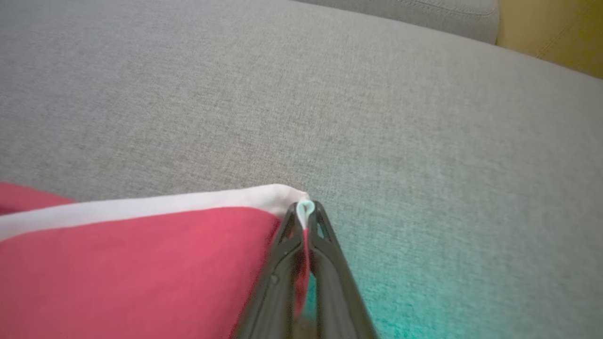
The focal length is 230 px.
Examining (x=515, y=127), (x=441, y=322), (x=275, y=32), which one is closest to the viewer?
(x=441, y=322)

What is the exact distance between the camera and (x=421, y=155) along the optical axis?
0.15 m

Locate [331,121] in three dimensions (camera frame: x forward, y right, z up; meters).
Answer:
(0.159, 0.021, 0.032)

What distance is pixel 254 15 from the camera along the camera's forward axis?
21.9 cm

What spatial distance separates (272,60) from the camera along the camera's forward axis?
0.620 feet

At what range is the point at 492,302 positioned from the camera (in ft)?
0.35

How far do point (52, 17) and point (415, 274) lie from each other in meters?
0.38

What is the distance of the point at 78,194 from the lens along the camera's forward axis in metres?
0.12

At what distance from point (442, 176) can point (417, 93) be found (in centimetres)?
7.2

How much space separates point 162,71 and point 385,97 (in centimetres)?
17.0

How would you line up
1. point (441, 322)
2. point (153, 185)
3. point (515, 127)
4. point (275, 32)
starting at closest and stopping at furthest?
point (441, 322), point (153, 185), point (515, 127), point (275, 32)

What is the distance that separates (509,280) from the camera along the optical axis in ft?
0.37

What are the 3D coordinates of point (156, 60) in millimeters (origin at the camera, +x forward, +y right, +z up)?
(182, -115, 86)

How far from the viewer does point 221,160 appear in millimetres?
136

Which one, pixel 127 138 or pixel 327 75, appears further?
pixel 327 75

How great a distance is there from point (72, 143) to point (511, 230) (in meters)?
0.26

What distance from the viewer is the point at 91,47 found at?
187 mm

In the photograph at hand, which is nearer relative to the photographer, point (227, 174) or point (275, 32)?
point (227, 174)

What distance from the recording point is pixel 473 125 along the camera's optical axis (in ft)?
0.55

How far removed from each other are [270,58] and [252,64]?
0.053 ft

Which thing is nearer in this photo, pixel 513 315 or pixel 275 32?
pixel 513 315

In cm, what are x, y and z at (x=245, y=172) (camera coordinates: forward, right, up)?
(13.3, -3.2, -0.2)

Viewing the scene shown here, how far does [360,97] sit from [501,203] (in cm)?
11.3
